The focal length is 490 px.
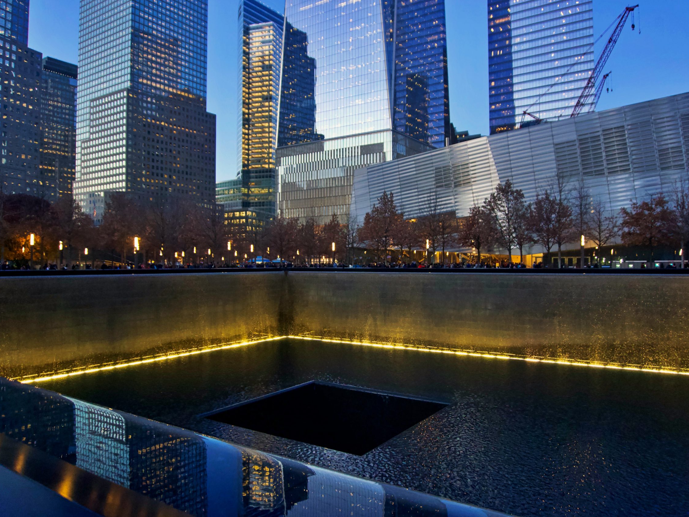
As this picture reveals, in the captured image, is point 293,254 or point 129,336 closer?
point 129,336

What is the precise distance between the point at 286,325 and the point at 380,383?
512 inches

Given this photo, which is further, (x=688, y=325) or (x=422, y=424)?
(x=688, y=325)

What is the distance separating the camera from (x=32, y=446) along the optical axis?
3550 millimetres

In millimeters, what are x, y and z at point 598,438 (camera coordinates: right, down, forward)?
(5932, 4187, 11402)

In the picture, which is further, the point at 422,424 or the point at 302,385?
the point at 302,385

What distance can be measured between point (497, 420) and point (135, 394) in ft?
35.4

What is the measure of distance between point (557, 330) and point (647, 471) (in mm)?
11326

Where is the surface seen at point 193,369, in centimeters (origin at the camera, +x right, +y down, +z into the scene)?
(-586, 429, 1907)

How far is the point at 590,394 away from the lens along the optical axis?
49.0ft

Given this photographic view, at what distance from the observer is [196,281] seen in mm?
24074

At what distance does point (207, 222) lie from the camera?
195ft

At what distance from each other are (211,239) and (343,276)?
32.8m

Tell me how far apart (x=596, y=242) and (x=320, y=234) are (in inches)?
1376

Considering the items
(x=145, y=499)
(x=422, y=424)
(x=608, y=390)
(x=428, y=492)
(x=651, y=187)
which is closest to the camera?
(x=145, y=499)

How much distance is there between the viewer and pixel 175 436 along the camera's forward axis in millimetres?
3801

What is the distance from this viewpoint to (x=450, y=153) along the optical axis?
6273 cm

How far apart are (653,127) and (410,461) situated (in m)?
47.7

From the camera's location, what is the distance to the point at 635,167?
4659cm

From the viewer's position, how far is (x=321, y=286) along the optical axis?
2763 centimetres

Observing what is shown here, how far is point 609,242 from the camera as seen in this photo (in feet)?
163

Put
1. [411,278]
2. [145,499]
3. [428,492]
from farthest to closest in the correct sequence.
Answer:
[411,278]
[428,492]
[145,499]

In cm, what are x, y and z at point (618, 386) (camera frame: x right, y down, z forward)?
(893, 416, 1592)
